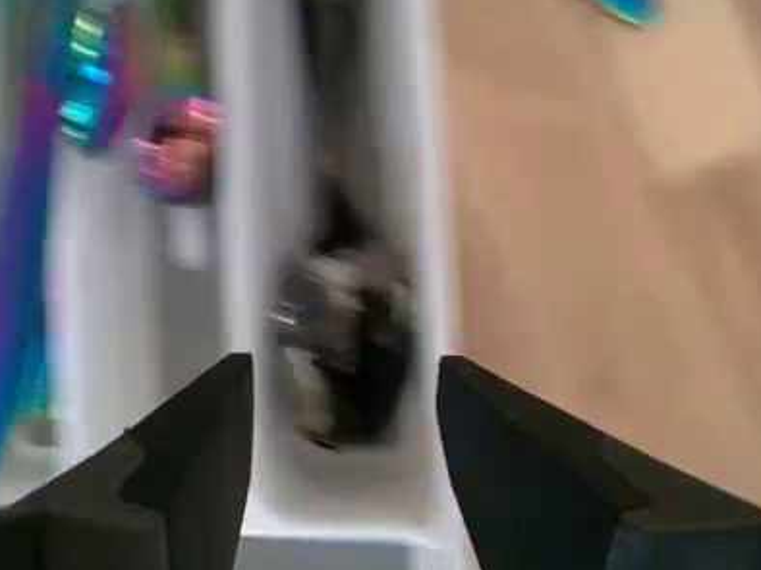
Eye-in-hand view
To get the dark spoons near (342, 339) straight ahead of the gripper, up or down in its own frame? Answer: Down.
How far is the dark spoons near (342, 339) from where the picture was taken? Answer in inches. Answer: Roughly 7.5 in.
